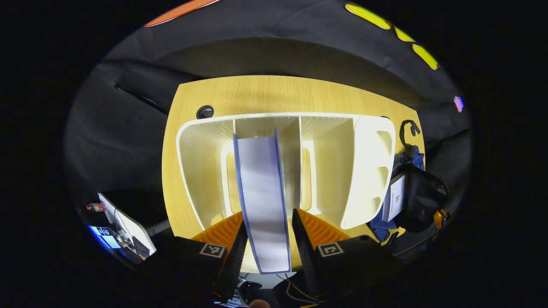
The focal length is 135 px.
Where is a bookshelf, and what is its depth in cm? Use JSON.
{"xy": [367, 170], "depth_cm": 18.2}
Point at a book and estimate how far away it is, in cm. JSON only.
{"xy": [262, 201], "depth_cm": 10.1}
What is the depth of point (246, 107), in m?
0.337
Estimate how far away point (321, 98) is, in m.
0.356
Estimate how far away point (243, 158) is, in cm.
10.2
